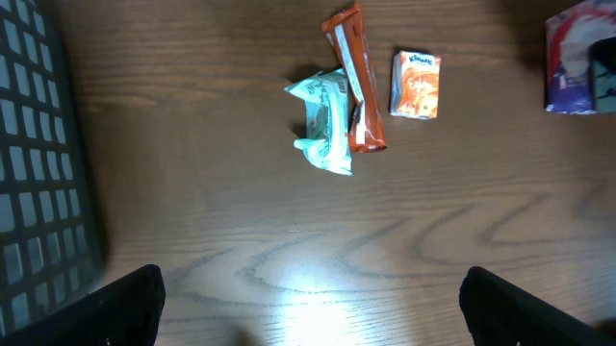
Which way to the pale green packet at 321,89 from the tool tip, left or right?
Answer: Right.
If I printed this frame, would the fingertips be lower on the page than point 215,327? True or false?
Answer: False.
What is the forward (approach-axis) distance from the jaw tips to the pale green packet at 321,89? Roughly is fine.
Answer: Around 27 centimetres.
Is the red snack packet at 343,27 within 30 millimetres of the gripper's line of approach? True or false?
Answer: False.
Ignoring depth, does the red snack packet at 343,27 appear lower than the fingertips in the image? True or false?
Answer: False.
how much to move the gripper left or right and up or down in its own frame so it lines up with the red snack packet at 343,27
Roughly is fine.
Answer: 4 centimetres right, then 7 centimetres up.
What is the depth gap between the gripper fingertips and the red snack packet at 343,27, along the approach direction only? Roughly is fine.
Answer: Around 33 centimetres.
